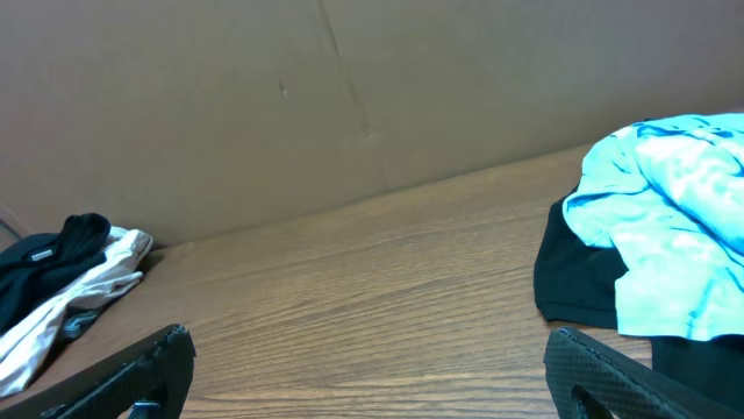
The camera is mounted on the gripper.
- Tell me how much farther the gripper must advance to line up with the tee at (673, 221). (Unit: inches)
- Roughly 8.9 inches.
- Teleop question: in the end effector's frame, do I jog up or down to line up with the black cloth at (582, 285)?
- The gripper should go down.
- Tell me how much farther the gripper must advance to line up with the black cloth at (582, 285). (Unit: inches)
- Roughly 7.4 inches.
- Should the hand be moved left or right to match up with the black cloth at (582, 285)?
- Right, I think.
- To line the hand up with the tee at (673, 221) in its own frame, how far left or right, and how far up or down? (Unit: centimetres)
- Shift 26.9 centimetres right and 7.8 centimetres down.
